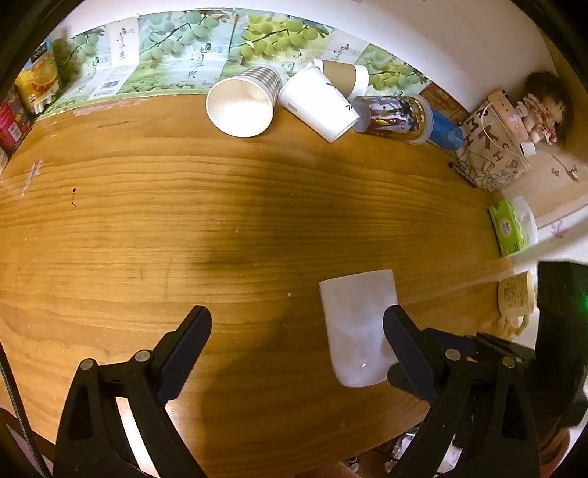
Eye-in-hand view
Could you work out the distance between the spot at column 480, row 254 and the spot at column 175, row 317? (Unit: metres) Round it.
I get 0.49 m.

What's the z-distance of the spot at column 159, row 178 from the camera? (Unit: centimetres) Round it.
It's about 18 cm away.

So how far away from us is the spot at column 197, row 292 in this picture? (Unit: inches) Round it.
Its depth is about 7 in.

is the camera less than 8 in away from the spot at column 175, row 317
Yes

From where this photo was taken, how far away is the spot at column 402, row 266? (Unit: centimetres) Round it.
24 cm or so.

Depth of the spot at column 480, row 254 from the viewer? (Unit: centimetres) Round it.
Somewhere near 33 cm.

